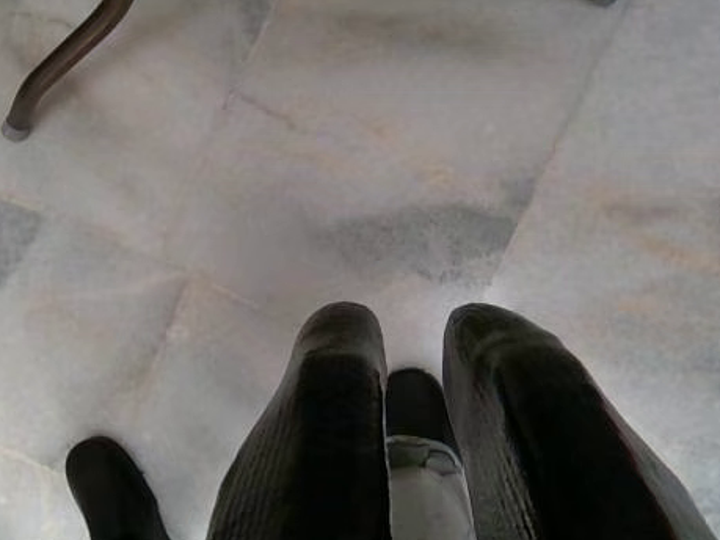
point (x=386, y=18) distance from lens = 67 cm
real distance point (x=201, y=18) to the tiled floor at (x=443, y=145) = 30 cm
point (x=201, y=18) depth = 69 cm
